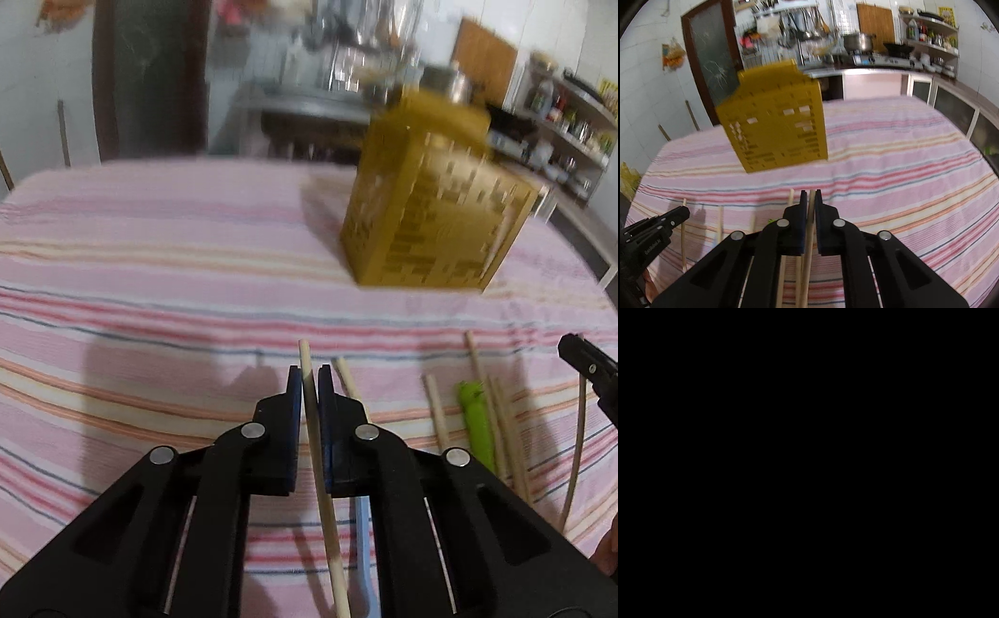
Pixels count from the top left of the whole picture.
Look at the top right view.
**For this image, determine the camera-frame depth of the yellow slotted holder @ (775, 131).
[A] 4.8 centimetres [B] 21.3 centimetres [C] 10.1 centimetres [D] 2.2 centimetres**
[B] 21.3 centimetres

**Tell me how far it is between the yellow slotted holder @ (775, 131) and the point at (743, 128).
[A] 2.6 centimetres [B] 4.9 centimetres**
[B] 4.9 centimetres

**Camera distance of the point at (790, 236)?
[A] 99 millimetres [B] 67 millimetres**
[B] 67 millimetres

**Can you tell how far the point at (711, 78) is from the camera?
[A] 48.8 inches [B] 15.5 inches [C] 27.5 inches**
[A] 48.8 inches

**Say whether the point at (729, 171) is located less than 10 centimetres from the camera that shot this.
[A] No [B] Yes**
[A] No

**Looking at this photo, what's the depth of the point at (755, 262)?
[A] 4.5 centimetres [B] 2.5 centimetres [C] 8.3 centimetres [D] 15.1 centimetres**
[A] 4.5 centimetres

